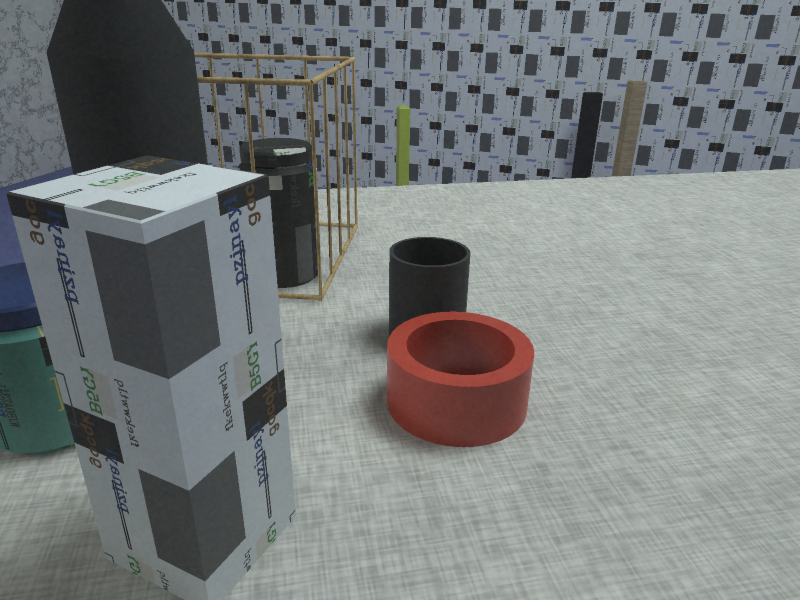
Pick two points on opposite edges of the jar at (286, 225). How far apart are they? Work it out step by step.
Real size ≈ 14.4 cm
Endpoints: (281, 138), (291, 286)
Apparent size = √((291 - 281)² + (286 - 138)²) = 148 px
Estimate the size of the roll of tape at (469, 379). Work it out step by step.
Real size ≈ 9.6 cm
Endpoints: (387, 379), (530, 379)
Apparent size = 530 - 387 = 143 px
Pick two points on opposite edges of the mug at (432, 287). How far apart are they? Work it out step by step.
Real size ≈ 6.4 cm
Endpoints: (389, 287), (467, 287)
Apparent size = 467 - 389 = 78 px
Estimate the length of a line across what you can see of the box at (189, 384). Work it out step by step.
Real size ≈ 20.9 cm
Endpoints: (130, 160), (240, 578)
Apparent size = √((240 - 130)² + (578 - 160)²) = 432 px
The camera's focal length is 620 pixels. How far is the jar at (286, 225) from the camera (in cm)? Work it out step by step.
Depth = focal length · real size / apparent size = 620 · 14.4 / 148 = 60.3 cm
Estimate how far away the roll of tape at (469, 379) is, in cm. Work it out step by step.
Depth = focal length · real size / apparent size = 620 · 9.6 / 143 = 41.6 cm
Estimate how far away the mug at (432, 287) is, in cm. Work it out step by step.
Depth = focal length · real size / apparent size = 620 · 6.4 / 78 = 50.9 cm
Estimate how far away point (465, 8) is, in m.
3.281
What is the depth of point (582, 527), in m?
0.351
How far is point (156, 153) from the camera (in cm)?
39.5
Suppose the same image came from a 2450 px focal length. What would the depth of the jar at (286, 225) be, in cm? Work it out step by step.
Depth = focal length · real size / apparent size = 2450 · 14.4 / 148 = 238.4 cm
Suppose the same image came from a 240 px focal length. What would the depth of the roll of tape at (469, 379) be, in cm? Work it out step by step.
Depth = focal length · real size / apparent size = 240 · 9.6 / 143 = 16.1 cm
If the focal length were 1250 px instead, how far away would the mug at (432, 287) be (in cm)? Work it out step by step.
Depth = focal length · real size / apparent size = 1250 · 6.4 / 78 = 102.6 cm
